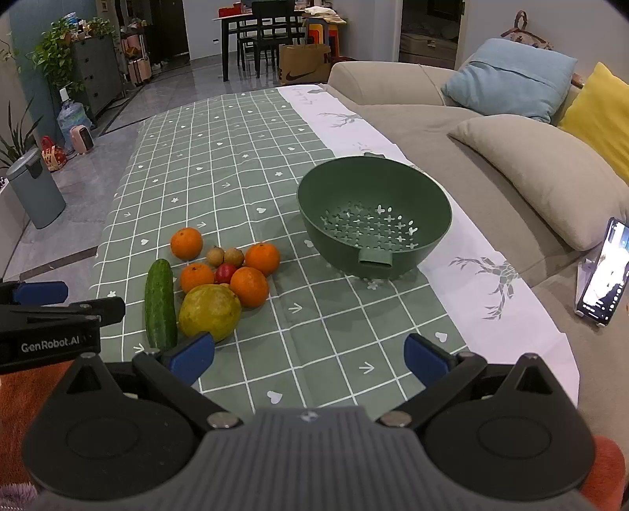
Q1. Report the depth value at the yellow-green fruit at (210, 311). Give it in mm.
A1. 273 millimeters

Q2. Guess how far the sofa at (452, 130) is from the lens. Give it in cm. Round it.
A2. 62 centimeters

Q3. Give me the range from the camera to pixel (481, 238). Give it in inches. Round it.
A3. 16 inches

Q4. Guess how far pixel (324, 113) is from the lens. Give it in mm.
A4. 727 millimeters

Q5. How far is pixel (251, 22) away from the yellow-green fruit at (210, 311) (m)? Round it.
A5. 3.60 meters

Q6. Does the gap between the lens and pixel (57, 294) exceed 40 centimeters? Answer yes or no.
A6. No

